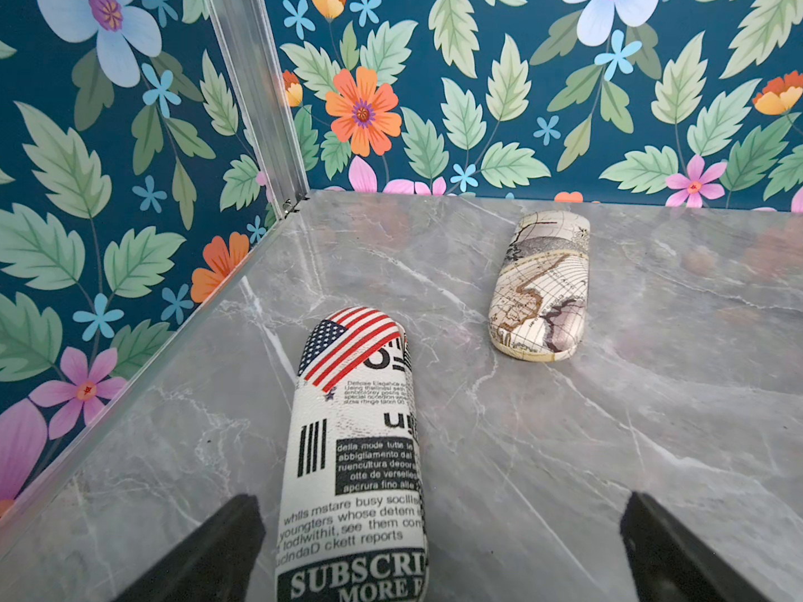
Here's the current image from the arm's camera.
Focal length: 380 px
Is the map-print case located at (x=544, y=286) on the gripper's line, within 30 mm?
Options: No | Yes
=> No
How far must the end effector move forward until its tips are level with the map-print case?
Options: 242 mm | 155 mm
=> 155 mm
